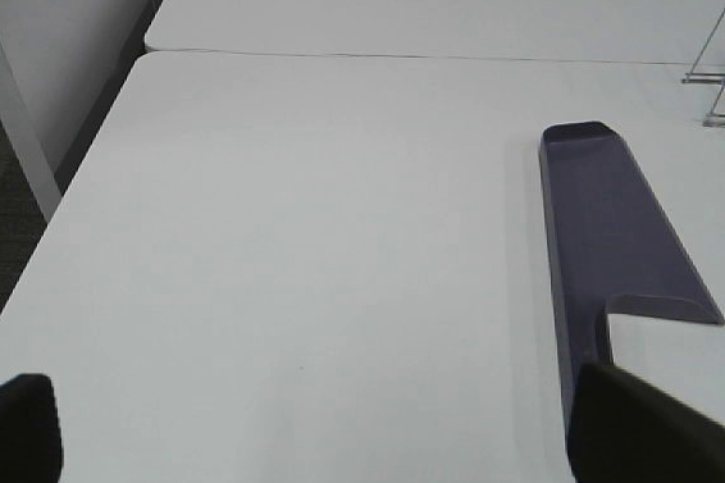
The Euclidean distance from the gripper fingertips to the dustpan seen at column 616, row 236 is 0.434 m.
